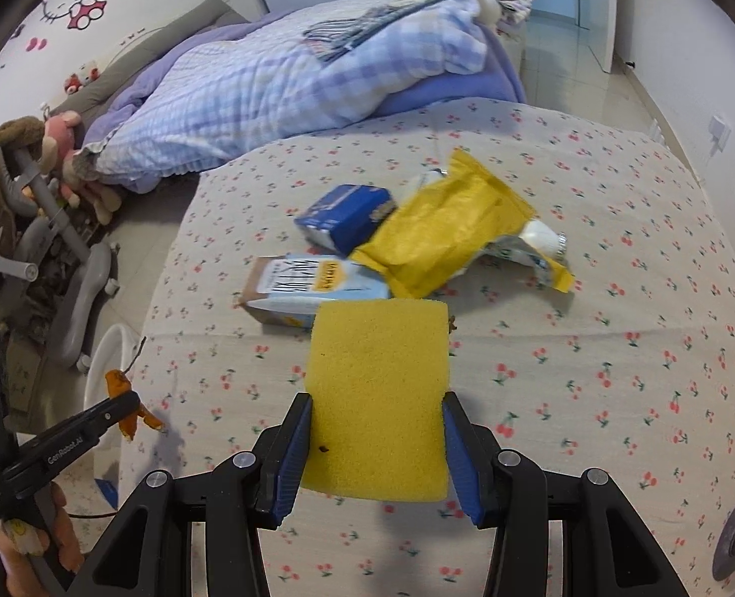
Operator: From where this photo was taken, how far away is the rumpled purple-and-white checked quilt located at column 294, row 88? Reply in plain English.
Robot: That's 36.9 cm.
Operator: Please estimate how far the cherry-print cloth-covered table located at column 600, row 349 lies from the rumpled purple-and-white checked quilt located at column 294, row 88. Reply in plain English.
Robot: Best guess: 48.2 cm.
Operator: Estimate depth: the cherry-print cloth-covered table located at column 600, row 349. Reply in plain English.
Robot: Close to 18.1 cm.
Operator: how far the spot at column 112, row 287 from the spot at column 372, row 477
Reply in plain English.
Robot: I'd say 130.4 cm.
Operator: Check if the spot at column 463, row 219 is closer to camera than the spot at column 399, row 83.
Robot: Yes
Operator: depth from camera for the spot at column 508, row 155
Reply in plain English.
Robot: 29.2 cm from the camera.
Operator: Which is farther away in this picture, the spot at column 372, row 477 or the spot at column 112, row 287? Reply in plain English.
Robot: The spot at column 112, row 287, I'd say.
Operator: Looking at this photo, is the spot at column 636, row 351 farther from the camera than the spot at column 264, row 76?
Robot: No
